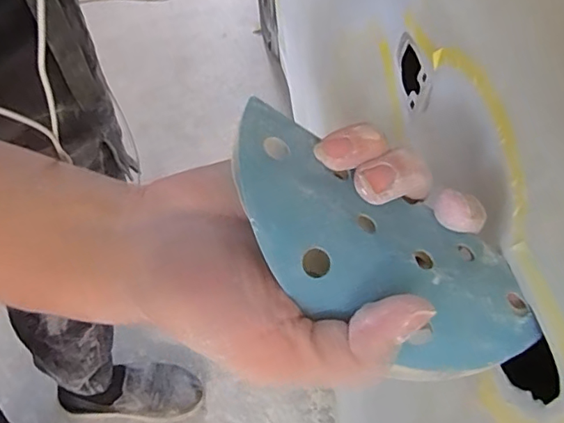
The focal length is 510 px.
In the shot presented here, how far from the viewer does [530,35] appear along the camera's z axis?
8.64 inches

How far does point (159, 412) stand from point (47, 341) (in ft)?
0.885

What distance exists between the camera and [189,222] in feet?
0.625

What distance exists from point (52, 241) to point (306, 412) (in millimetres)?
849

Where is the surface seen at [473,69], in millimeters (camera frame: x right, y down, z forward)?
(91, -68, 244)

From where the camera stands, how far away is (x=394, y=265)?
0.186m

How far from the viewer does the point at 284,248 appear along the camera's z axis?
175 millimetres

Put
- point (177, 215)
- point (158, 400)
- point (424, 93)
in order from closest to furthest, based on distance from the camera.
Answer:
point (177, 215), point (424, 93), point (158, 400)

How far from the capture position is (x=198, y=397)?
94.4 cm

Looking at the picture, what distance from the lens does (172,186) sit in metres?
0.204

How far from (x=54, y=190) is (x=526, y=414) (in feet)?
0.671

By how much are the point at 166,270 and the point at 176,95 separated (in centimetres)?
135.6

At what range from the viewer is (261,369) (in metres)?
0.163

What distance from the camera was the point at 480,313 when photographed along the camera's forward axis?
0.190 metres

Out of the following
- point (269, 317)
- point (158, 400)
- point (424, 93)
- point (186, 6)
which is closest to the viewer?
point (269, 317)

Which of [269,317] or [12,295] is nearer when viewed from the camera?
[269,317]

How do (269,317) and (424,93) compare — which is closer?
(269,317)

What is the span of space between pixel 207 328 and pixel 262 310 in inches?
0.74

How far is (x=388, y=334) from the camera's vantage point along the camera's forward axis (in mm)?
159

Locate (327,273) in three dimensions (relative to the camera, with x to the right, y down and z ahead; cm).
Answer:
(1.6, 2.1, 17.8)

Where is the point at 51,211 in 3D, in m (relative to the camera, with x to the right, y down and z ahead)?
(-0.089, 0.000, 0.202)

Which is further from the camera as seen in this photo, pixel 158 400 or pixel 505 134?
pixel 158 400

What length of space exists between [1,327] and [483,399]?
101.3 cm
